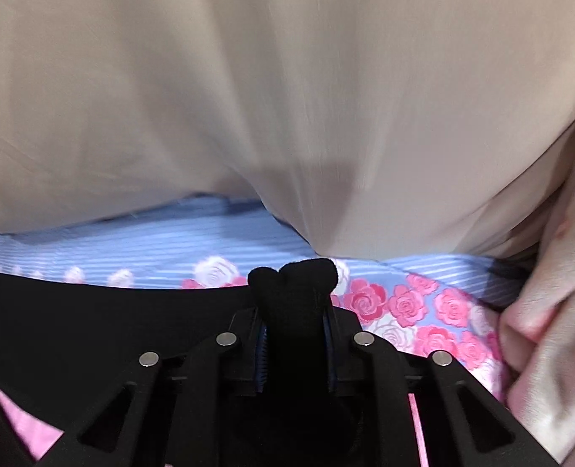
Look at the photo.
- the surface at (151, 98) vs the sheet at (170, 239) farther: sheet at (170, 239)
